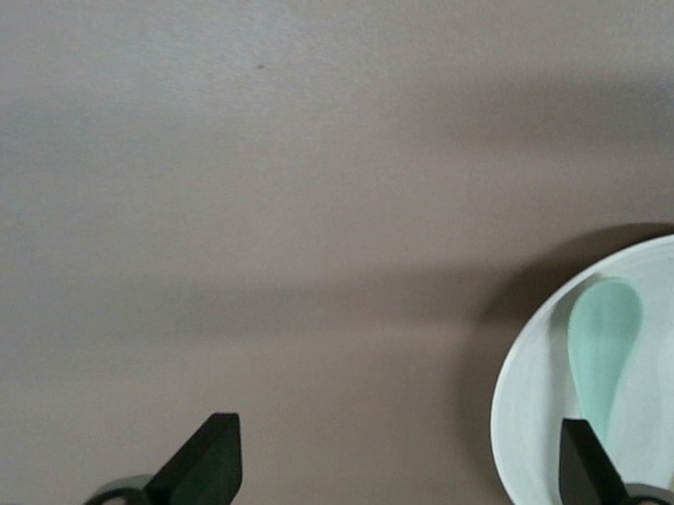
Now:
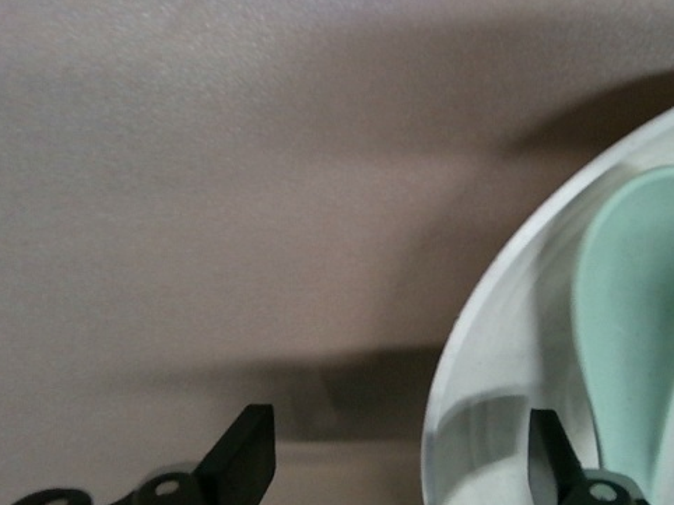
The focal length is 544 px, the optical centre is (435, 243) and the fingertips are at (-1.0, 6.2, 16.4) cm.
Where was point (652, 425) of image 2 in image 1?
[609, 403]
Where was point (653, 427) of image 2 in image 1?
[609, 404]
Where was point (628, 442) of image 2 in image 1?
[595, 409]
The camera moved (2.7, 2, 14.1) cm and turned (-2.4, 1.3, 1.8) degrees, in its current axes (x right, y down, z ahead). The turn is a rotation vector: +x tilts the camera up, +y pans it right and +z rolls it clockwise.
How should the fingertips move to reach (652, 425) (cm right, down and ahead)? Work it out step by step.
Match in image 1: (609, 403)
Lens distortion: small
Corrected for the turn = (609, 403) rotated by (2.4, -1.3, -1.8) degrees = (598, 372)
Shift in x = 598 - 652 = -54 px
Pixels from centre = 598 - 435 = 163 px
Depth = (focal length * move right - pixels from centre * move ahead) / shift = (544 * 2.7 - 163 * 14.1) / (-54) = (1468.8 - 2298.3) / (-54) = -829.5 / (-54) = 15.4 cm
Right of the camera = (x - centre x) * depth / focal length = (652 - 435) * 15.4 / 544 = 6.1 cm
Down from the camera = (y - centre y) * depth / focal length = (425 - 243) * 15.4 / 544 = 5.2 cm
From the fingertips = (right, down, depth) - fingertips = (6.1, 5.2, 15.4) - (-1.0, 6.2, 16.4) = (7.1, -1.0, -1.0) cm
Between the fingers? no
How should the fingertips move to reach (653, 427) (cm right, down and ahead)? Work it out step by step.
Match in image 1: (609, 404)
Lens distortion: small
Corrected for the turn = (609, 404) rotated by (2.4, -1.3, -1.8) degrees = (598, 373)
Shift in x = 598 - 653 = -55 px
Pixels from centre = 598 - 435 = 163 px
Depth = (focal length * move right - pixels from centre * move ahead) / shift = (544 * 2.7 - 163 * 14.1) / (-55) = (1468.8 - 2298.3) / (-55) = -829.5 / (-55) = 15.1 cm
Right of the camera = (x - centre x) * depth / focal length = (653 - 435) * 15.1 / 544 = 6.1 cm
Down from the camera = (y - centre y) * depth / focal length = (427 - 243) * 15.1 / 544 = 5.1 cm
From the fingertips = (right, down, depth) - fingertips = (6.1, 5.1, 15.1) - (-1.0, 6.2, 16.4) = (7.1, -1.1, -1.3) cm
Between the fingers? no
